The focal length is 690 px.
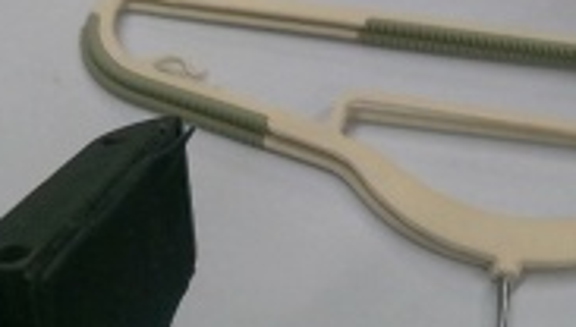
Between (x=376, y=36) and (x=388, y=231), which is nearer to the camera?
(x=388, y=231)

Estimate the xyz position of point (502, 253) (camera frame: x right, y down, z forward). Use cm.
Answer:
(7.8, 3.3, 24.2)

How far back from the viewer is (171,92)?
30.5 centimetres

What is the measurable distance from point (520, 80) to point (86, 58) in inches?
8.00

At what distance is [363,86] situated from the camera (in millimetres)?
312

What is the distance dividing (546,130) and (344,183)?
90 millimetres

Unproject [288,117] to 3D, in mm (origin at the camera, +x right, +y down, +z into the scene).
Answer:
(1, -19, 290)

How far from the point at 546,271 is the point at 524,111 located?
0.270ft

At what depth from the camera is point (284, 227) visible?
26.5cm

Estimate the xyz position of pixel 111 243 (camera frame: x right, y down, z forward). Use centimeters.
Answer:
(-1.9, 0.8, 7.8)

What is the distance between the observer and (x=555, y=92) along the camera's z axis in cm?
30.0

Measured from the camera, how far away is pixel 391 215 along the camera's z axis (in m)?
0.260

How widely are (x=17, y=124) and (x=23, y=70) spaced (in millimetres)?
35

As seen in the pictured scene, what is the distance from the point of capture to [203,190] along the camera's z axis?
0.916 feet

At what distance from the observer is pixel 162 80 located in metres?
0.311

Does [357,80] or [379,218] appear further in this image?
[357,80]

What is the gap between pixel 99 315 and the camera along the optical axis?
76 mm

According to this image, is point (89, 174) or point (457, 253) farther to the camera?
point (457, 253)

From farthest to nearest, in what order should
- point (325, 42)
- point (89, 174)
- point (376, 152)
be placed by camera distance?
point (325, 42)
point (376, 152)
point (89, 174)

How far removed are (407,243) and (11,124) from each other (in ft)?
0.583

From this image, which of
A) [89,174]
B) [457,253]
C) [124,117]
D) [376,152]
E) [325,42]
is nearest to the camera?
[89,174]

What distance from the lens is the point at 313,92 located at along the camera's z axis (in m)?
0.311

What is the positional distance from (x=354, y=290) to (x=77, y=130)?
141 mm
